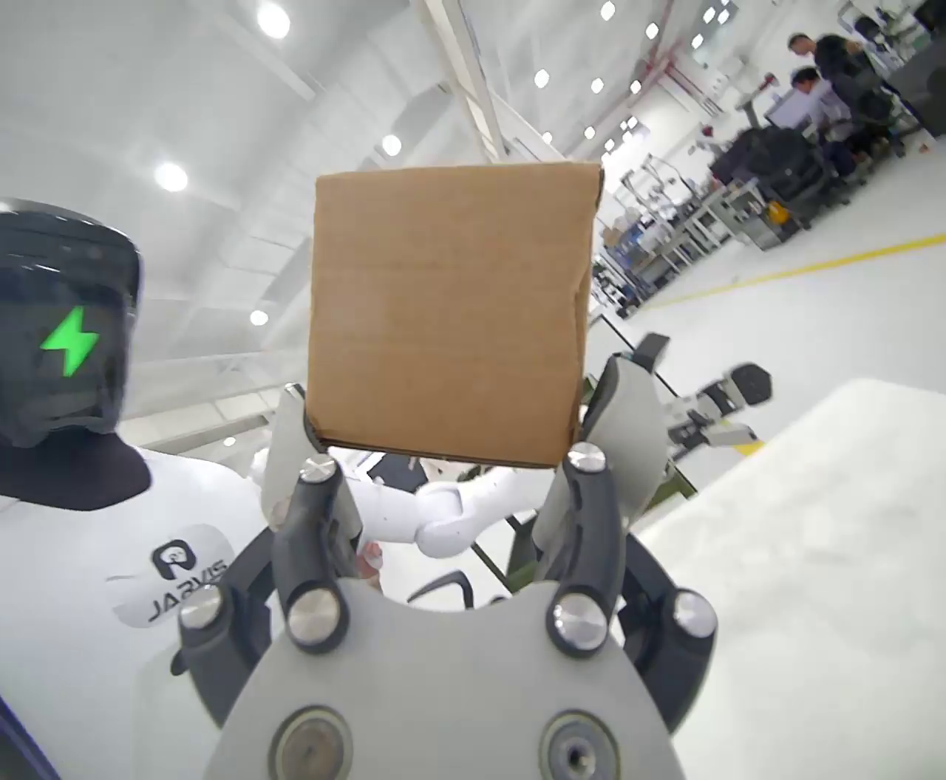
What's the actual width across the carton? 7.5 cm
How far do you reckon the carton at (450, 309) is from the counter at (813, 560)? 52.1 cm
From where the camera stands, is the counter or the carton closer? the carton
